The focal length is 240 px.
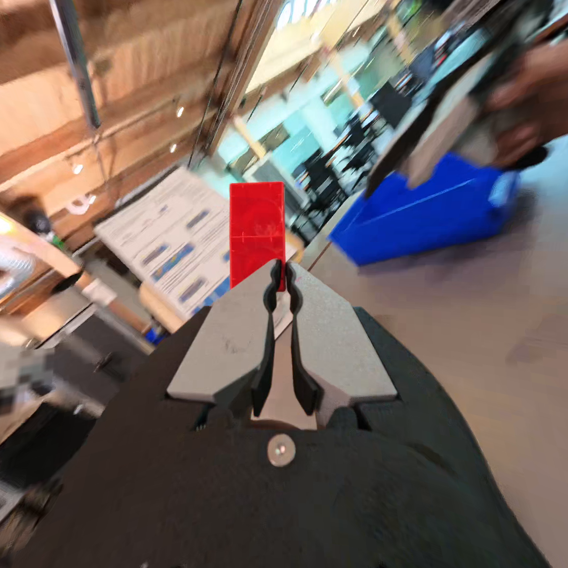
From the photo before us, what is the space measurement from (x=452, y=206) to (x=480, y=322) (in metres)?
0.17

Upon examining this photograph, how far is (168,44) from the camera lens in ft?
11.50

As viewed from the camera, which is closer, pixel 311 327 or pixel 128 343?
pixel 311 327

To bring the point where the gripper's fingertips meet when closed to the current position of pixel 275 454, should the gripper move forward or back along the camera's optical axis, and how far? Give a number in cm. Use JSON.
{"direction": "back", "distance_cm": 10.1}

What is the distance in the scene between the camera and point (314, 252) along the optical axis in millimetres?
874

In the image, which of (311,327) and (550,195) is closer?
(311,327)

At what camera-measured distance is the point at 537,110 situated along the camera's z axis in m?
0.20

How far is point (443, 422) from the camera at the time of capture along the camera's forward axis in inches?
2.30

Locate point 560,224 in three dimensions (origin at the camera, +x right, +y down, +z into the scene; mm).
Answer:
(341, -73, 294)

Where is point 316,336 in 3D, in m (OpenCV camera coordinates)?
(0.011, 0.018, 0.082)

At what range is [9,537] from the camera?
9.535ft

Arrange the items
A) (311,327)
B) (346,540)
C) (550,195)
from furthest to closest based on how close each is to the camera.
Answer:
(550,195), (311,327), (346,540)

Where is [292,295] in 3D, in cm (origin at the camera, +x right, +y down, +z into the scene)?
(0.4, 0.5, 10.5)

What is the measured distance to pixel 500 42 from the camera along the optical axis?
0.563ft

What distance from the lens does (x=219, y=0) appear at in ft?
10.68

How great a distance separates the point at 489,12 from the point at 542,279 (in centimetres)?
25.5

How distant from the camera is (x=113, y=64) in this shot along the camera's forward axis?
308.7 cm

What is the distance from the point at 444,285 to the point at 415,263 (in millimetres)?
92

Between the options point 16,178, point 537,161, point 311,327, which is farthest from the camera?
point 16,178

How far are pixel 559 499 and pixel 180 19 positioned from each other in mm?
4653

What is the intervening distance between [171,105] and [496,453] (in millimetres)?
6270

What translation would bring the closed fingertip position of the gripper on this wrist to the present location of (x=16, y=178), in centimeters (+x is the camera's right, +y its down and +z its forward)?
(-337.0, -132.0, 285.3)

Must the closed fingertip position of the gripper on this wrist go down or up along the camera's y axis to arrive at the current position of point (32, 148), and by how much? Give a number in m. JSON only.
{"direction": "up", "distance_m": 1.749}

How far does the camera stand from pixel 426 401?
0.06 metres

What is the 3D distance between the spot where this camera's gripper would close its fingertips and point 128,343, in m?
0.85

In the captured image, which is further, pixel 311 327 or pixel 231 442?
pixel 311 327
